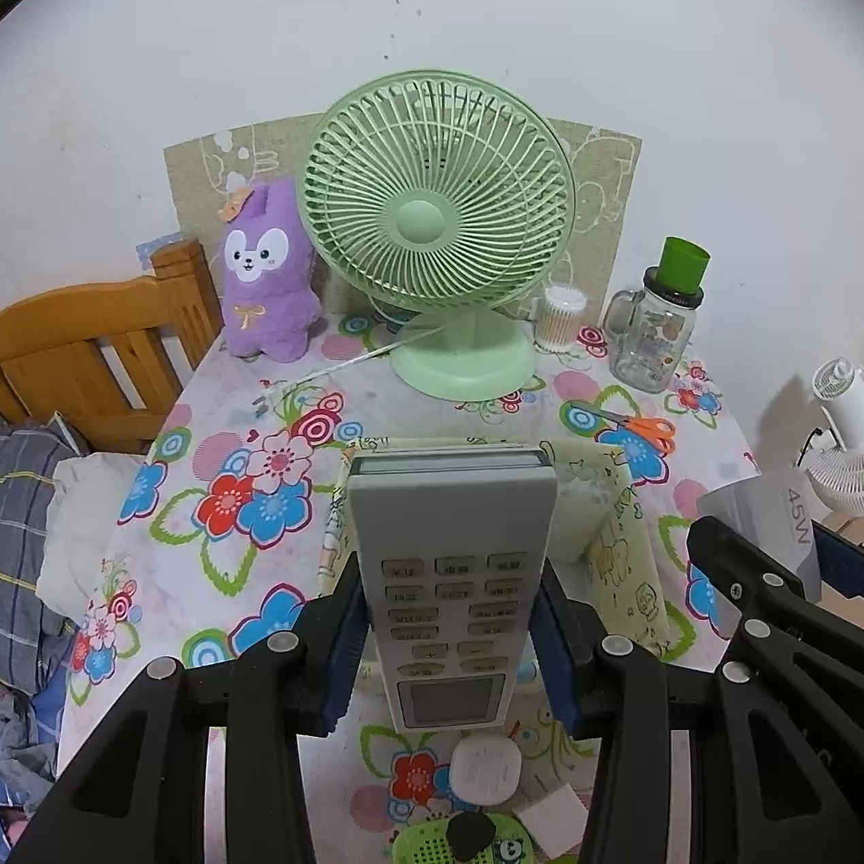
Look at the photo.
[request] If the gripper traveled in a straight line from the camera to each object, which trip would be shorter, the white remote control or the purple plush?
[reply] the white remote control
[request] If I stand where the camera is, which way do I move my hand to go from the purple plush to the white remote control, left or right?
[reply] right
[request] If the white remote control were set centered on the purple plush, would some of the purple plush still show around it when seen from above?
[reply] yes
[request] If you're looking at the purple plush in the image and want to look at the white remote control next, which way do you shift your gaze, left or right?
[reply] right
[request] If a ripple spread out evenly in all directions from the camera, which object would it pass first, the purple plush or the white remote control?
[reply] the white remote control
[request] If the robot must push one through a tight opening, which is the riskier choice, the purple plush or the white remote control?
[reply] the purple plush
